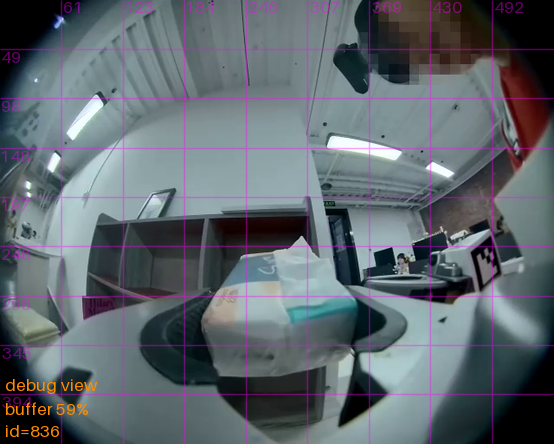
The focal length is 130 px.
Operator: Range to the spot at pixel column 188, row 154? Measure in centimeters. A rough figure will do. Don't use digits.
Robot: fifty-eight centimetres
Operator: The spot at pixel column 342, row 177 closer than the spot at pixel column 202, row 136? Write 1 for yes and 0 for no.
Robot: 0
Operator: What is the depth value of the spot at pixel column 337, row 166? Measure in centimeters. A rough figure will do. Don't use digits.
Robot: two hundred fifteen centimetres
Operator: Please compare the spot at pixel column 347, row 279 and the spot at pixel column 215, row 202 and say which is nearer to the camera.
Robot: the spot at pixel column 215, row 202
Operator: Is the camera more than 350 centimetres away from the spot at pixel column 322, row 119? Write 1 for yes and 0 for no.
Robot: 0
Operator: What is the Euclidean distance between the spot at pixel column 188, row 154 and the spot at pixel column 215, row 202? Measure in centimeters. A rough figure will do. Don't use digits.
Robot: thirty-nine centimetres
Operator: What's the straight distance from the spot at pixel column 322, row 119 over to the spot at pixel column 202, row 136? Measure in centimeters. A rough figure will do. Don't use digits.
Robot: one hundred fifty-two centimetres
